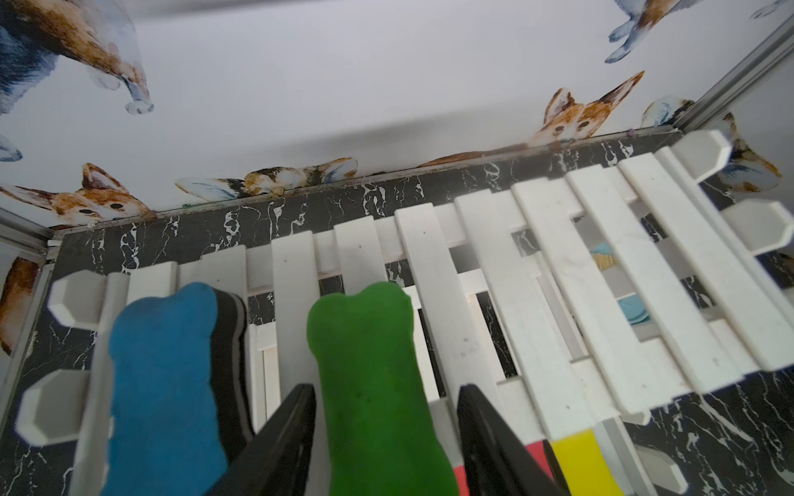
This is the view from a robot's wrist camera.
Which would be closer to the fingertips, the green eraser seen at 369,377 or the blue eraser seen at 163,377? The green eraser
